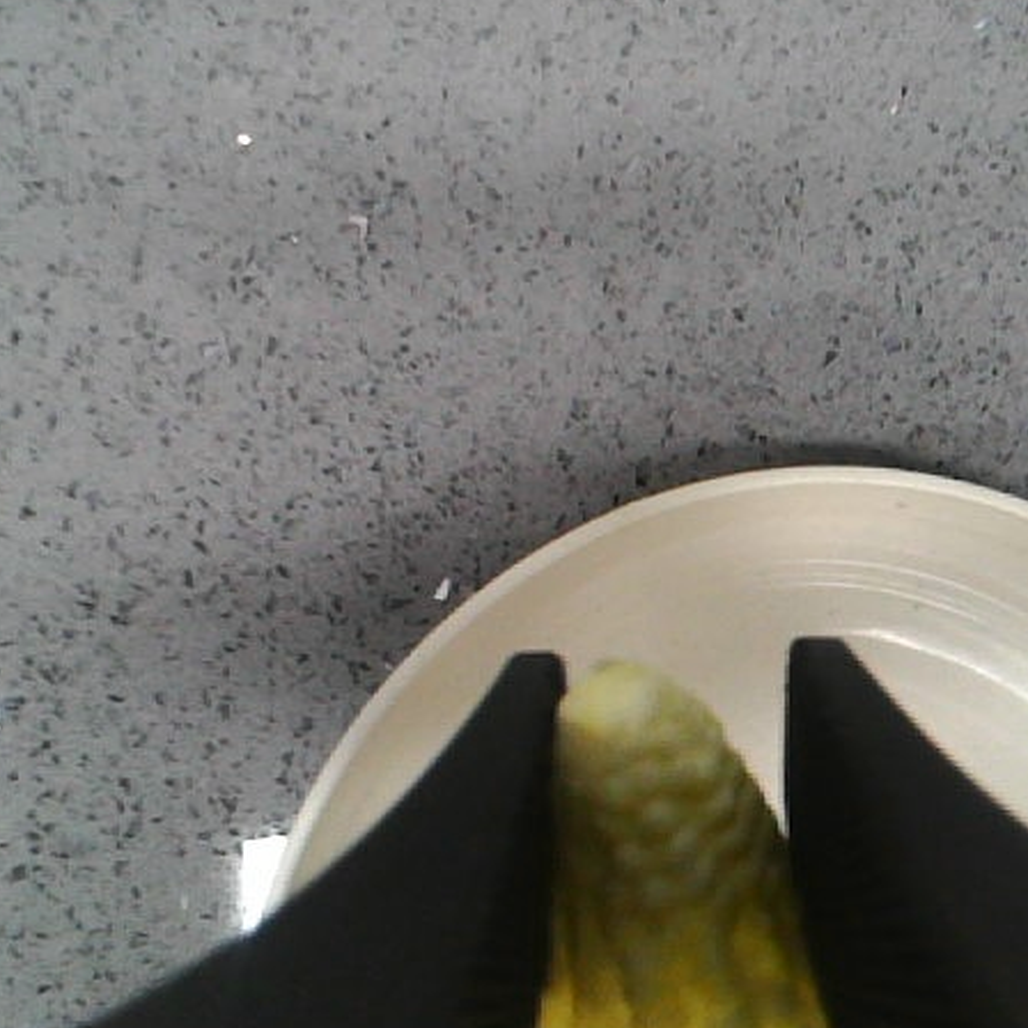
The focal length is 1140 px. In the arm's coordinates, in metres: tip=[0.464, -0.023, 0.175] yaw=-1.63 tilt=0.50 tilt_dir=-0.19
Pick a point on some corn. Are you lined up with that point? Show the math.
Corn: at (680, 941)
Spot straight below the gripper: (675, 721)
Gap right in the image ≈ -0.001 m
Gap up in the image ≈ -0.016 m
Image right, in the arm's axes = (cos(yaw), sin(yaw)) = (cos(-1.63), sin(-1.63)) = (-0.059, -0.998)
Image up, in the arm's axes = (-sin(yaw), cos(yaw)) = (0.998, -0.059)
Move = gap right · image right + gap up · image up = -0.001 · (-0.059, -0.998) + (-0.016) · (0.998, -0.059) = (-0.016, 0.002) m
New position = tip + move = (0.464, -0.023) + (-0.016, 0.002) = (0.448, -0.021) m
Length of the move = √((-0.016)² + 0.002²) = 0.016 m
Lined up (within 0.02 m)? 0.016 < 0.02, so yes
